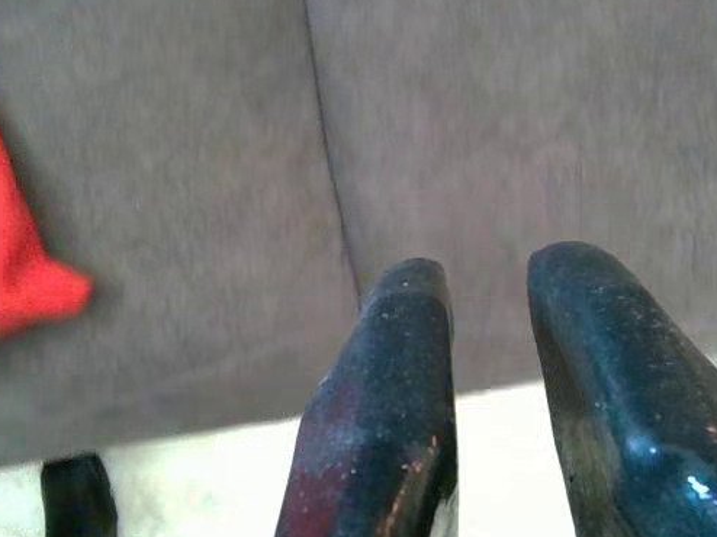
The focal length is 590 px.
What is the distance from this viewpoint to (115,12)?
229mm

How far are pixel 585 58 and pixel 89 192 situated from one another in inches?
7.81

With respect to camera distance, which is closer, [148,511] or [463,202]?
[463,202]

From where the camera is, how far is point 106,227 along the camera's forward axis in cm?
23.4

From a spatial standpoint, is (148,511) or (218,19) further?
(148,511)

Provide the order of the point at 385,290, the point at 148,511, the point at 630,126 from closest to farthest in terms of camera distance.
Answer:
the point at 385,290 → the point at 630,126 → the point at 148,511

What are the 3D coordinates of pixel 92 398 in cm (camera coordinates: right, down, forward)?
(-11.9, 5.8, 26.8)

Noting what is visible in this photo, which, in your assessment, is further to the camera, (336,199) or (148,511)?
(148,511)

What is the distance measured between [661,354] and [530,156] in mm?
179

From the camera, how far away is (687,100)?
215 mm

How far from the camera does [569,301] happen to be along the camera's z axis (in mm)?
72

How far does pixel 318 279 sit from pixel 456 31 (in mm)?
116

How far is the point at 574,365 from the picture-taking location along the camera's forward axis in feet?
0.217

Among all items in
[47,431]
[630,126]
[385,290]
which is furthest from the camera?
[47,431]

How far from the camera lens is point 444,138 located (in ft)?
0.759

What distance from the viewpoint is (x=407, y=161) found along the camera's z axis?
23.6cm

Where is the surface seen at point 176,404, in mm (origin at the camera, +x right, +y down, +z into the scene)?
(-85, 63, 278)

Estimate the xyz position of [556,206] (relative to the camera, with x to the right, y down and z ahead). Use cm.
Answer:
(8.0, -2.5, 23.1)

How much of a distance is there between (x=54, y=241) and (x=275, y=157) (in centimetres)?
9.1

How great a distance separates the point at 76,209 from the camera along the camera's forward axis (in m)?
0.231

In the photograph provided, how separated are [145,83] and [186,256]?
69 millimetres

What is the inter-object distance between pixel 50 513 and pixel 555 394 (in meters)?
0.724

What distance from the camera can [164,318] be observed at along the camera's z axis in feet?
0.814
